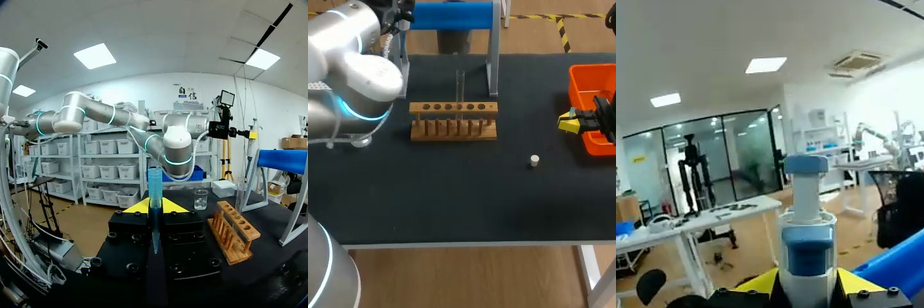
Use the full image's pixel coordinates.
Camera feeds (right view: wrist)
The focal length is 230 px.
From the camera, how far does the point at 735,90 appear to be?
483.9cm

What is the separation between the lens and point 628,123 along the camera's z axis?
4.995 meters

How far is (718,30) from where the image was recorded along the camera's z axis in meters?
2.303

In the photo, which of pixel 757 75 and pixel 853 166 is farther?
pixel 757 75

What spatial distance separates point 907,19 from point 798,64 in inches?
80.86

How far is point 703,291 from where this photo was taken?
1.655m

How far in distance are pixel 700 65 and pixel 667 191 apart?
3430 mm

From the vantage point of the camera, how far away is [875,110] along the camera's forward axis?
5251 millimetres

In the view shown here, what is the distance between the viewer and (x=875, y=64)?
3862 millimetres

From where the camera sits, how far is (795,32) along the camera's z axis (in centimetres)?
263.0

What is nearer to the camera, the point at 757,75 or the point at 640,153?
the point at 757,75

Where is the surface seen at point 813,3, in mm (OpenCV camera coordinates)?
(382, -1623, 1987)

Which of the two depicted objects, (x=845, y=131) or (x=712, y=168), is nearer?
(x=845, y=131)

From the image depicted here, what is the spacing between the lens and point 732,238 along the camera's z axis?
282.8cm

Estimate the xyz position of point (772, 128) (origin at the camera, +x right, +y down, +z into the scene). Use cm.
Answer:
(6.4, -67.6, 610.8)

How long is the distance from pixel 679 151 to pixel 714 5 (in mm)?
4221

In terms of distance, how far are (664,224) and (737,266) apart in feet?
3.777
